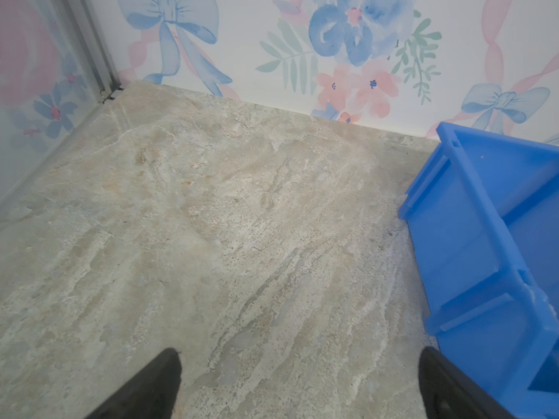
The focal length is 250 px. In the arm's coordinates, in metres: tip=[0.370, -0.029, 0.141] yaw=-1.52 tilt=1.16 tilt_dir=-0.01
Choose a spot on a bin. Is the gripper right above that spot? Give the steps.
Bin: at (486, 241)
Spot straight below the gripper: (273, 400)
Offset right in the image ≈ 0.151 m
Offset up in the image ≈ 0.086 m
Image right, in the arm's axes = (cos(yaw), sin(yaw)) = (cos(-1.52), sin(-1.52)) = (0.051, -0.999)
Image up, in the arm's axes = (-sin(yaw), cos(yaw)) = (0.999, 0.051)
Move = offset right · image right + offset up · image up = 0.151 · (0.051, -0.999) + 0.086 · (0.999, 0.051) = (0.094, -0.146) m
Target = tip + move = (0.370, -0.029) + (0.094, -0.146) = (0.464, -0.175) m
Length of the move = √(0.094² + (-0.146)²) = 0.174 m
Lined up (within 0.02 m)? 0.174 ≥ 0.02, so no
